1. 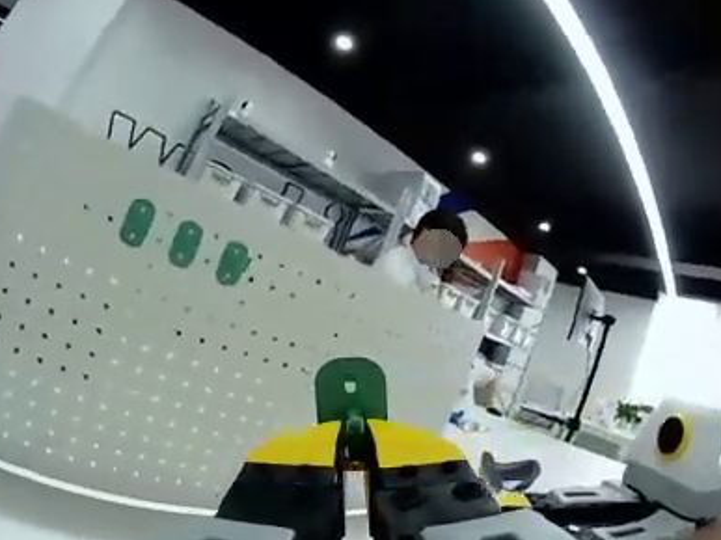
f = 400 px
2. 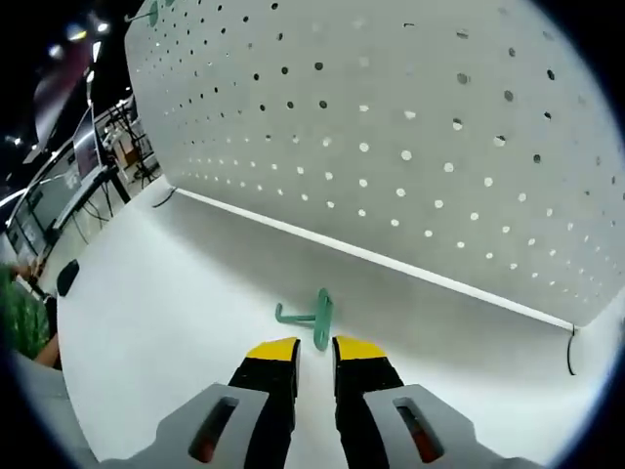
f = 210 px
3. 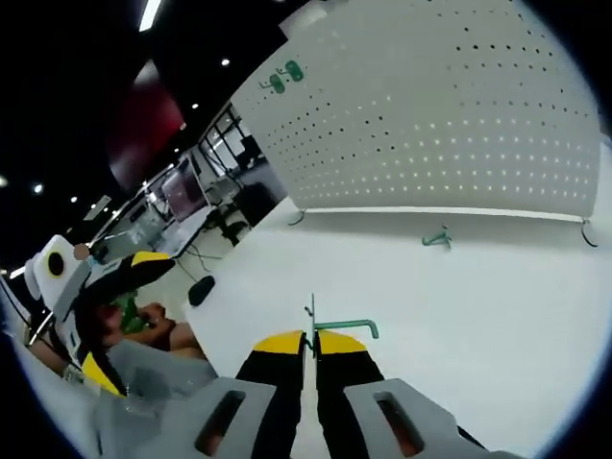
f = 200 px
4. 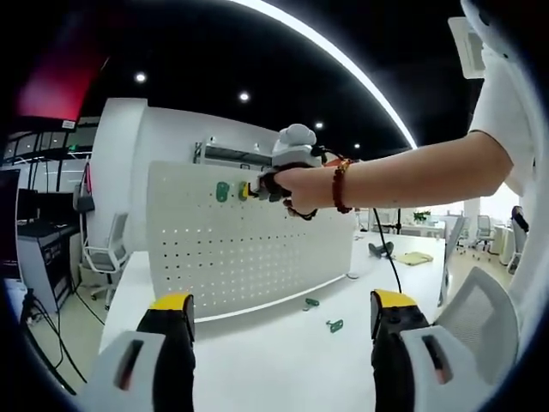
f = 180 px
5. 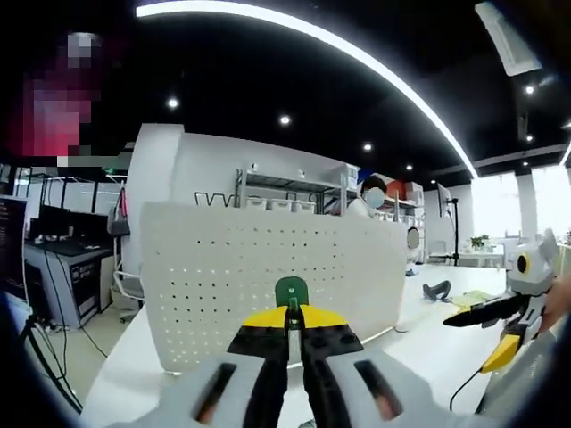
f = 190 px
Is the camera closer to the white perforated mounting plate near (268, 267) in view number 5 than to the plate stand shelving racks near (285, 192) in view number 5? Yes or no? Yes
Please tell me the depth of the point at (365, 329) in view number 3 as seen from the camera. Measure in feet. The camera is 0.7 ft from the point at (365, 329) in view number 3.
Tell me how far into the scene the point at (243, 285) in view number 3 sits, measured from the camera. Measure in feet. I'd say 1.4 ft.
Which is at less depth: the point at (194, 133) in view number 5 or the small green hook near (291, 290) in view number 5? The small green hook near (291, 290) in view number 5, by the look of it.
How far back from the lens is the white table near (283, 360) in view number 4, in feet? Estimated at 0.8 ft.
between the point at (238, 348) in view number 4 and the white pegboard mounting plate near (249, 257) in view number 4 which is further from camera The white pegboard mounting plate near (249, 257) in view number 4 lies farther out.
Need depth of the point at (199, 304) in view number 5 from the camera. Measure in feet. That's 1.0 ft.
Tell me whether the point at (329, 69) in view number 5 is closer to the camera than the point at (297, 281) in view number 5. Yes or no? No
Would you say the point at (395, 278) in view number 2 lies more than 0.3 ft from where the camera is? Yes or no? Yes
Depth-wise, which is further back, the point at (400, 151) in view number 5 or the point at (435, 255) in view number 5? I'd go with the point at (400, 151) in view number 5.
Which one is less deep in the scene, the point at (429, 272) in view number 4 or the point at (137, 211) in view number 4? The point at (429, 272) in view number 4 is in front.
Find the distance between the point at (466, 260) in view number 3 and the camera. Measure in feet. About 0.7 ft.
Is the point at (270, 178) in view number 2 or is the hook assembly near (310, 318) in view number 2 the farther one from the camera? The point at (270, 178) in view number 2 is the more distant one.
